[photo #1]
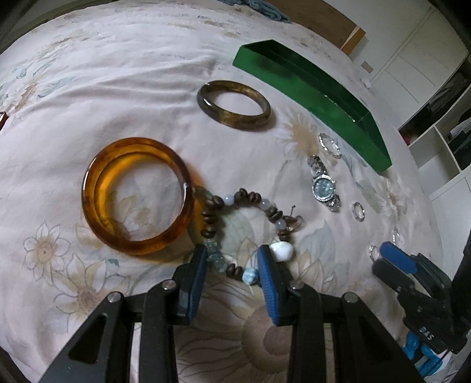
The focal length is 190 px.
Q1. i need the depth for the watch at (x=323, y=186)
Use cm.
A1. Around 16.1 cm

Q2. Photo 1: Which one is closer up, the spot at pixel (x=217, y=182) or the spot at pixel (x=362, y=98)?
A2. The spot at pixel (x=217, y=182)

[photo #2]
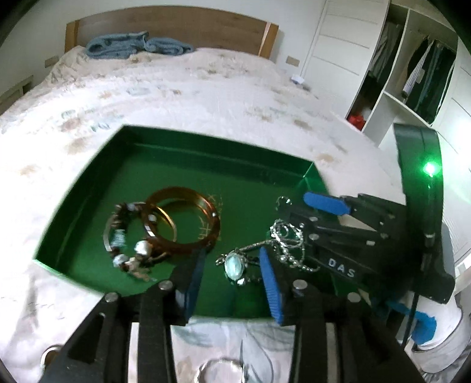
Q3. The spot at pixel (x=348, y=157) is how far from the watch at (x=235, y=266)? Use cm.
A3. Around 41.4 cm

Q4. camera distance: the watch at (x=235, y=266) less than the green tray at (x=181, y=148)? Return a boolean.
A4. True

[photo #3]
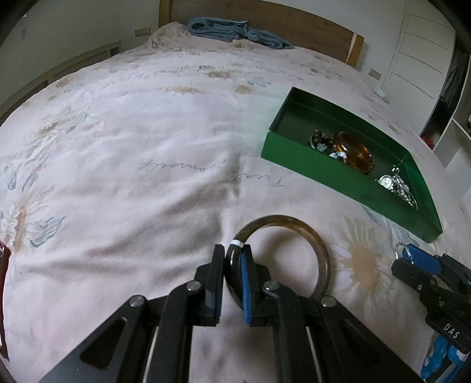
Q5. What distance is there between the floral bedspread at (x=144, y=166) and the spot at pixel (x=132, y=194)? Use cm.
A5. Around 3.6 cm

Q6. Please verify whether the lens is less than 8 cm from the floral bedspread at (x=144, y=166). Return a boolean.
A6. False

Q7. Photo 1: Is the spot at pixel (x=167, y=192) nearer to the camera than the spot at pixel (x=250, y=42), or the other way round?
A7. The spot at pixel (x=167, y=192)

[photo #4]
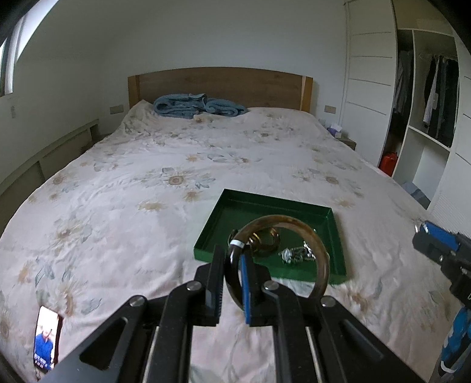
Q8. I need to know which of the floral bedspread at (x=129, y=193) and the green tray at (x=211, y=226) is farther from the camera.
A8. The floral bedspread

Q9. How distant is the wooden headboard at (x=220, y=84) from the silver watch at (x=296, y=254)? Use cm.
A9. Around 167.3 cm

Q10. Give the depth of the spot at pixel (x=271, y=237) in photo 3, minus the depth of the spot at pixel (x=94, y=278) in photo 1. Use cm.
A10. 6.5 cm

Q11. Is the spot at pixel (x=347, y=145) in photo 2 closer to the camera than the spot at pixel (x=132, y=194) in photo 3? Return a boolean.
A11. False

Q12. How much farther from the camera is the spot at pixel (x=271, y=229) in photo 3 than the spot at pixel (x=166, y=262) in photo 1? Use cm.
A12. 4.6 cm

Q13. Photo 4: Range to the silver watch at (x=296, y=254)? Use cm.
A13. Around 35.6 cm

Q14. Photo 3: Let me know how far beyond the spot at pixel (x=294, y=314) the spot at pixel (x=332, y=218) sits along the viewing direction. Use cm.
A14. Around 9.8 cm

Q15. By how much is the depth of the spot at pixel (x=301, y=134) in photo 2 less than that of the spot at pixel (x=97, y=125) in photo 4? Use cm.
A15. 116.7 cm

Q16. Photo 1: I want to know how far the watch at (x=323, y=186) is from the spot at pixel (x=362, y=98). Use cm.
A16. Around 66.4 cm

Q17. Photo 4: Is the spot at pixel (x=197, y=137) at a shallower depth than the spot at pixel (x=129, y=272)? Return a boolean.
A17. False

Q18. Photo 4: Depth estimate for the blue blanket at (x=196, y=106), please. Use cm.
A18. Around 135.1 cm

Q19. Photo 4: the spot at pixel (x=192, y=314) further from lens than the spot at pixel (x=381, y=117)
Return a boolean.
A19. False

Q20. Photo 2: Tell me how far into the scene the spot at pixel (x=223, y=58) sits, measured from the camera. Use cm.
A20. Around 99.8 cm

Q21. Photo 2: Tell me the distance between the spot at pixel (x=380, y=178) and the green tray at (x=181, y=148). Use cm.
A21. Around 49.1 cm

